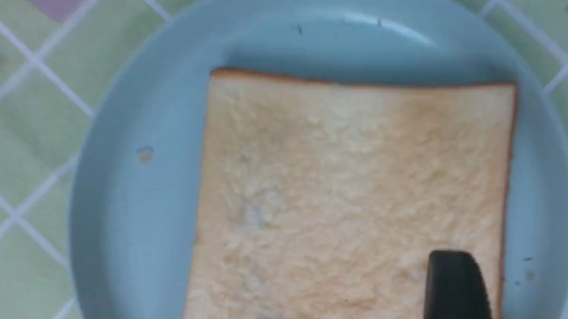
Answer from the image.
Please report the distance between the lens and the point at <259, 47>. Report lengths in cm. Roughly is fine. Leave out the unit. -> 28
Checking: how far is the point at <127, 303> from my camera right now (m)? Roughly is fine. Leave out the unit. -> 0.27
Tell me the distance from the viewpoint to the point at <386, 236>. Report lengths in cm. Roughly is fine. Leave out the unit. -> 24
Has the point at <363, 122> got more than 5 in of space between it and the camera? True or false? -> True
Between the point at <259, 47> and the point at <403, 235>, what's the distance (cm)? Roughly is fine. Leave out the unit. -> 10
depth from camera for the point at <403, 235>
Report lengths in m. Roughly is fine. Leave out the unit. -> 0.23
